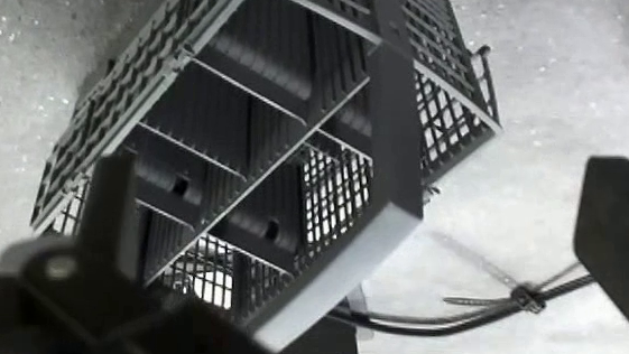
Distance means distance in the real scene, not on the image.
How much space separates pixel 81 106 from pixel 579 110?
0.327 meters

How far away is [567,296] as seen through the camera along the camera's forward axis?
0.730 meters

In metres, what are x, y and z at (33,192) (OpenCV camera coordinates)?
(-0.215, 0.013, 0.611)

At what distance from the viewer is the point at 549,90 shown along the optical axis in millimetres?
558

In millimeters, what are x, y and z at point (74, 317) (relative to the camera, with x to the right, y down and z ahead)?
(-30, 18, 103)

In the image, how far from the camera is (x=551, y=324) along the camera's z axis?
75.9cm

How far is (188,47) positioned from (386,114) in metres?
0.094

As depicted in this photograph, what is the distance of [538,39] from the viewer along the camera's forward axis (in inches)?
20.77

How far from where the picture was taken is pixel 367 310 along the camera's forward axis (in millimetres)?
739

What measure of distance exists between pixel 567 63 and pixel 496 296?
0.828 feet

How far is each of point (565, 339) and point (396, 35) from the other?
48.6 cm

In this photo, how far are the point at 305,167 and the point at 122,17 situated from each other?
0.485ft

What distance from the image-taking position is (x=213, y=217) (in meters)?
0.421

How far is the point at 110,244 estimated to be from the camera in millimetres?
125

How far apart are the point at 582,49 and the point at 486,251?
0.672 ft

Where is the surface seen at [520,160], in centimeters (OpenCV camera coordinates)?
(14.3, -1.3, 60.8)

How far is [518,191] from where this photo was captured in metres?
0.630

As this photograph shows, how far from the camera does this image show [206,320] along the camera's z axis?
9.7 centimetres
